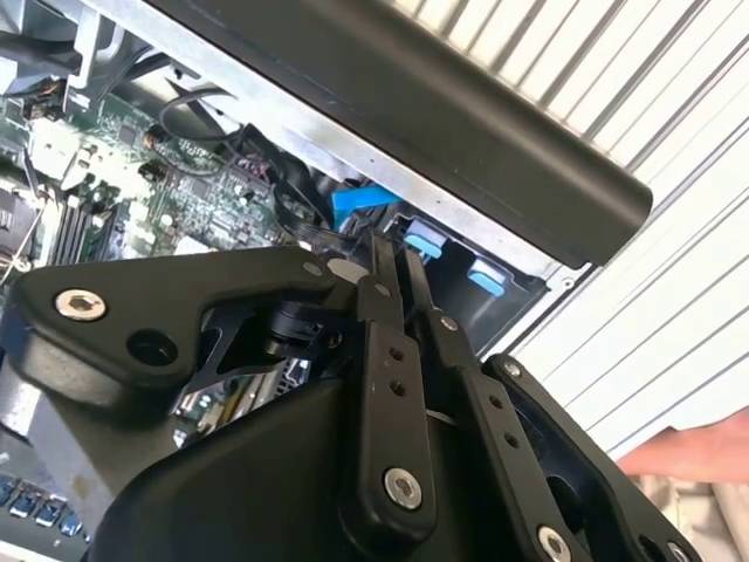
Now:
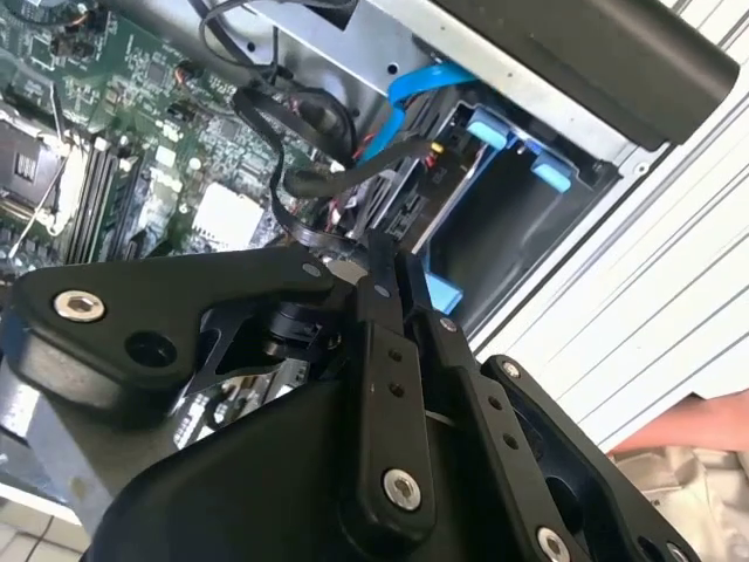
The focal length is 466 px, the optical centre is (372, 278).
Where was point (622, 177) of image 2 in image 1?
[550, 289]
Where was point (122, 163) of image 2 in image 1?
[95, 219]
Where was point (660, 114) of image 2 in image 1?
[581, 239]
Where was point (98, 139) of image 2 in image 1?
[71, 197]
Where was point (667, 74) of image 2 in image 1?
[586, 205]
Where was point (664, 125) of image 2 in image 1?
[584, 250]
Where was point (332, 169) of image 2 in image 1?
hidden
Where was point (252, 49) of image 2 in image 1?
[220, 114]
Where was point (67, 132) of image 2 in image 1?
[41, 187]
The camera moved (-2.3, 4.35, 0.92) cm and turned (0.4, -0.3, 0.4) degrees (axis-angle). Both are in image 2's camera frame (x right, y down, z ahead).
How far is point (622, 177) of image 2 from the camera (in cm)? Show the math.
Same point in image 1: (550, 289)
Lens distortion: small
Corrected for the turn = (550, 289) rotated by (-0.4, 0.3, -0.4) degrees = (553, 291)
Shift in y = 291 - 177 = 114 px
Pixels from centre = 291 - 278 = 13 px
Depth = (focal length * move down - pixels from centre * move ahead) / shift = (466 * 4.35 - 13 * 0.92) / 114 = (2027.1 - 11.96) / 114 = 2015.14 / 114 = 17.7 cm
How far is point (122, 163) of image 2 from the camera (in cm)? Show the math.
Same point in image 1: (95, 219)
Lens distortion: small
Corrected for the turn = (95, 219) rotated by (-0.4, 0.3, -0.4) degrees = (98, 224)
Shift in y = 224 - 163 = 61 px
Pixels from centre = 224 - 278 = -54 px
Depth = (focal length * move down - pixels from centre * move ahead) / shift = (466 * 4.35 - (-54) * 0.92) / 61 = (2027.1 - (-49.68)) / 61 = 2076.78 / 61 = 34.0 cm
